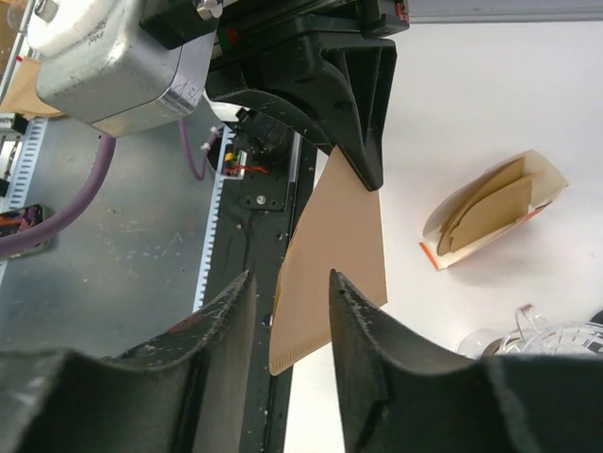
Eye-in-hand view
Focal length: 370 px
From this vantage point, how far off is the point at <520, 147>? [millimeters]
534 millimeters.

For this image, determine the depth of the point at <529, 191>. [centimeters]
45 centimeters.

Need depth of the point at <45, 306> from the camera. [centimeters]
58 centimeters.

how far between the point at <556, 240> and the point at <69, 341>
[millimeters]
722 millimeters.

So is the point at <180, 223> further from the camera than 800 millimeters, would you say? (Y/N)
N.

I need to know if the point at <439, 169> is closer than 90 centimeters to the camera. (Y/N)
Y.

